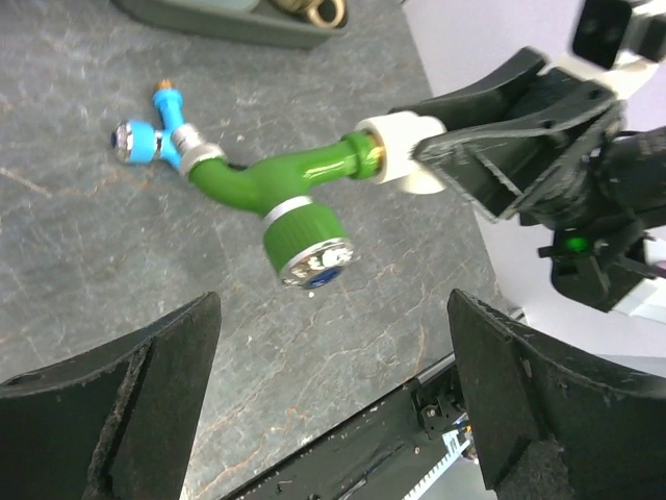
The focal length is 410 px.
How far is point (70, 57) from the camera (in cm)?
37.5
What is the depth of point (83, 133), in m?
0.365
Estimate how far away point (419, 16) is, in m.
0.876
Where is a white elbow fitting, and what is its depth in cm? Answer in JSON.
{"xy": [401, 130], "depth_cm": 22.4}
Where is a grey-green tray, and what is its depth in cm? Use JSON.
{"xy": [264, 25], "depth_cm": 48.1}
